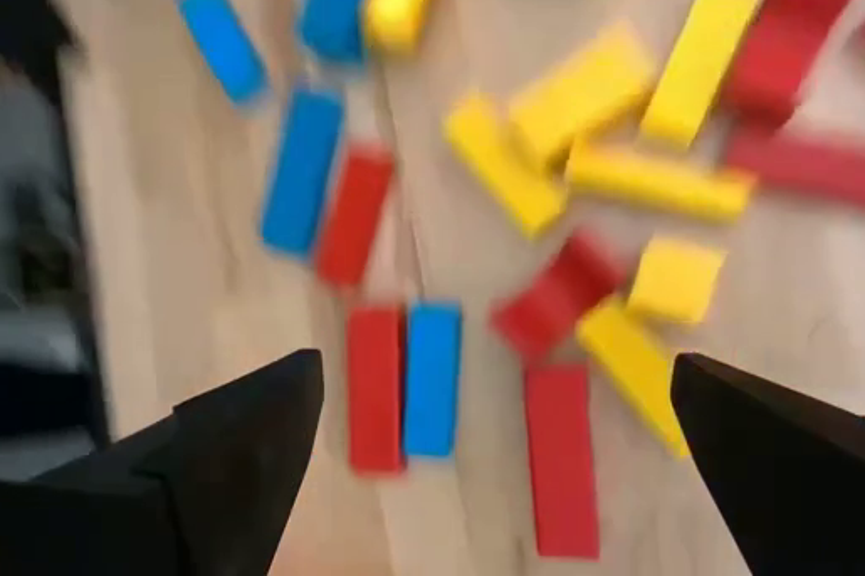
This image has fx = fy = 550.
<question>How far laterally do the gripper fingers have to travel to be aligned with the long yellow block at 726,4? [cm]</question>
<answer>Right by 10.9 centimetres.</answer>
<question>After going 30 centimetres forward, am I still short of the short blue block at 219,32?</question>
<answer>No.</answer>
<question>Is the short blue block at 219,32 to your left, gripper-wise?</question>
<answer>Yes.</answer>
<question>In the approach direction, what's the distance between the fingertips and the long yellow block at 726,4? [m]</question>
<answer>Around 0.168 metres.</answer>
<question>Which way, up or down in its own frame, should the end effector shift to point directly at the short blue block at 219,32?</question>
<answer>Up.</answer>
